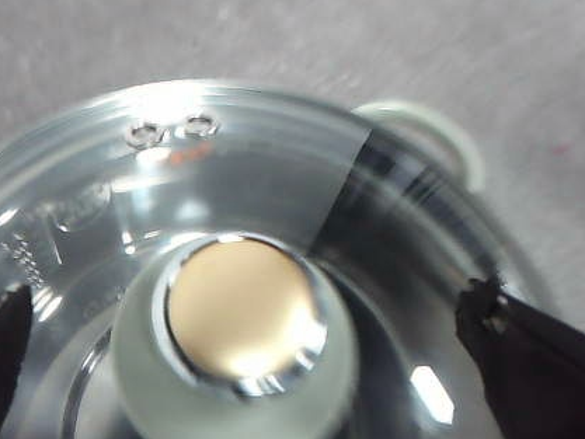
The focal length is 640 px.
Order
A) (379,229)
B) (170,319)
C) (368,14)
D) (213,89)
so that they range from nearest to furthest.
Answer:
(170,319) < (213,89) < (379,229) < (368,14)

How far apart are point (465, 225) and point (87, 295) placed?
0.17 m

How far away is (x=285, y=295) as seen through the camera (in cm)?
17.3

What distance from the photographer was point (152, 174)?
276 mm

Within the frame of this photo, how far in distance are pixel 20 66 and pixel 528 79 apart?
0.38 m

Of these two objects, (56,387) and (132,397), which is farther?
(56,387)

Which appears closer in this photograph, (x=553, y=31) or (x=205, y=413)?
(x=205, y=413)

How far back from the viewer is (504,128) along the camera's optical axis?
46.9 cm

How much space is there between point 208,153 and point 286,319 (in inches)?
5.06

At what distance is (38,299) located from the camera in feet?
0.90

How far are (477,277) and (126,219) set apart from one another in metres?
0.15

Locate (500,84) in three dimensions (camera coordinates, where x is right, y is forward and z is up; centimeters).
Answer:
(15.6, 48.9, 10.2)

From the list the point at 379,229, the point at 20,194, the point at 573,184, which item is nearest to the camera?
the point at 20,194

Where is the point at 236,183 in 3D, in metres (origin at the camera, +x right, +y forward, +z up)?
(-0.026, 0.294, 0.017)

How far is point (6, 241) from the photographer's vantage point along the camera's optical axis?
24.5cm

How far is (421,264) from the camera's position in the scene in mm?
293

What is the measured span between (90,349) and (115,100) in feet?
0.39

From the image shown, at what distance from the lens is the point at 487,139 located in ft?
1.52

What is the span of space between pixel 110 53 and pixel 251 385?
0.35 metres

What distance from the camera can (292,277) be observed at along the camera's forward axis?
17.7 centimetres

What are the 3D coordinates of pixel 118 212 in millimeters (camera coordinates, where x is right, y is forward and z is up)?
(-78, 282, 3)

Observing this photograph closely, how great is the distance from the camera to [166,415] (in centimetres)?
17.4

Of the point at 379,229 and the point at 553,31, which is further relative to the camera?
the point at 553,31
